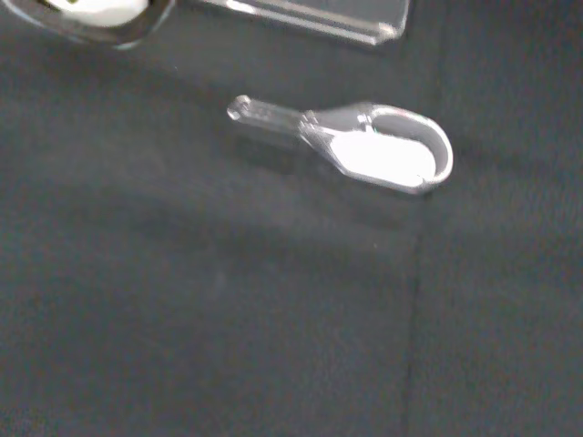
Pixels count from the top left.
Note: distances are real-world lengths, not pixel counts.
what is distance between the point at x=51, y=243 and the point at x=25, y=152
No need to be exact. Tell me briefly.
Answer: ~5 centimeters
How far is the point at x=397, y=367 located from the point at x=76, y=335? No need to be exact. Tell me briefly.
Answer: They're about 13 centimeters apart.
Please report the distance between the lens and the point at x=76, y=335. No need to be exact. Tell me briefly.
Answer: Around 22 centimeters.
